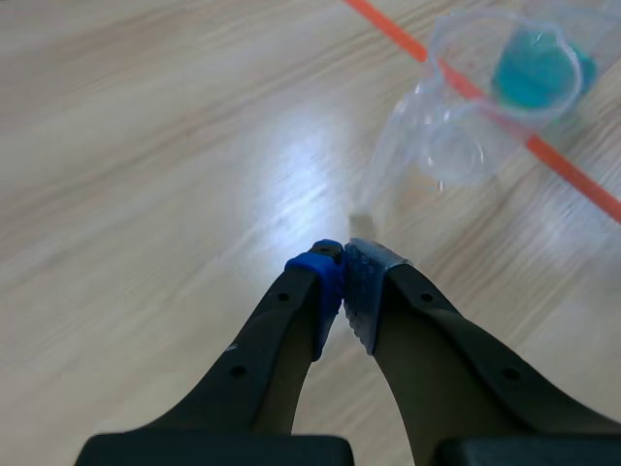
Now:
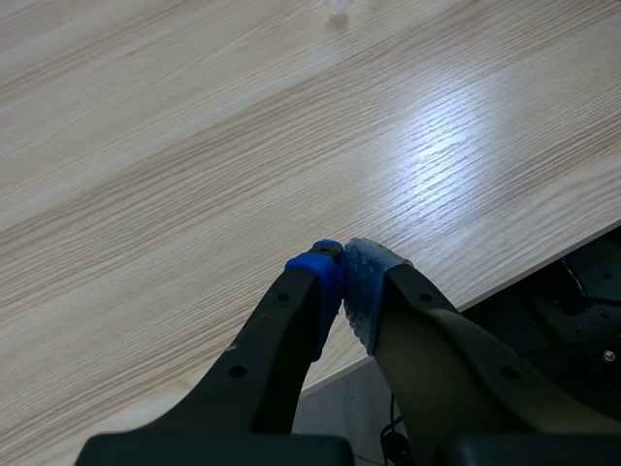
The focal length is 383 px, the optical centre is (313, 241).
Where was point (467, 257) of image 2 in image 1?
out of view
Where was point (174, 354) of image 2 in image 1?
out of view
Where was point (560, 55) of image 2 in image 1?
[583, 296]
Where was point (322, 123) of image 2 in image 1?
[385, 408]
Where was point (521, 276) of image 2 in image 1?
out of view
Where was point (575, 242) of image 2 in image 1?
out of view
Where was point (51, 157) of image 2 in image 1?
out of view
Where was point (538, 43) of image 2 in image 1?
[560, 279]
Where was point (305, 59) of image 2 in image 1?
hidden
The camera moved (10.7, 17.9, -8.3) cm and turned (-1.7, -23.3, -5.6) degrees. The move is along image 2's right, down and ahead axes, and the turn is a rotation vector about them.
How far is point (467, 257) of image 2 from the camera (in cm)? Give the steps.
In image 1: out of view, so can't triangulate
Estimated depth ≈ 20.6 cm
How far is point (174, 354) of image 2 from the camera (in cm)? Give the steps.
In image 1: out of view, so can't triangulate
Estimated depth ≈ 21.6 cm
